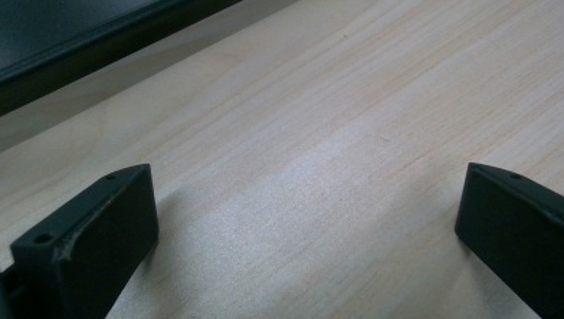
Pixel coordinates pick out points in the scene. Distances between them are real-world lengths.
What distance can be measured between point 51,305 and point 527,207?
3.81 inches

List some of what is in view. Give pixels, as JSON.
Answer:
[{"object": "table", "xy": [371, 89]}]

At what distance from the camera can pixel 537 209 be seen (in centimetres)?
6.8

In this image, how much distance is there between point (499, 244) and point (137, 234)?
93 millimetres

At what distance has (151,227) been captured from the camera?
0.090m

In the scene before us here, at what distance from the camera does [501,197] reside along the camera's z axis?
3.03 inches

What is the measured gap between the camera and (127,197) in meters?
0.074

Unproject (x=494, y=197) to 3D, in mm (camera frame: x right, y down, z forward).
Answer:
(53, 10, 79)

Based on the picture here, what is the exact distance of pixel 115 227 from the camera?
0.230 ft

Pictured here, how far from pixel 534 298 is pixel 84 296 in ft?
0.309

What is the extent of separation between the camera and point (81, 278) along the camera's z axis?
57mm

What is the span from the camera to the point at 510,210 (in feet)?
0.245

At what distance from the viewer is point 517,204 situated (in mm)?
72

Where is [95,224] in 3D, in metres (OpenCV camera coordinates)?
(-0.039, 0.014, 0.064)
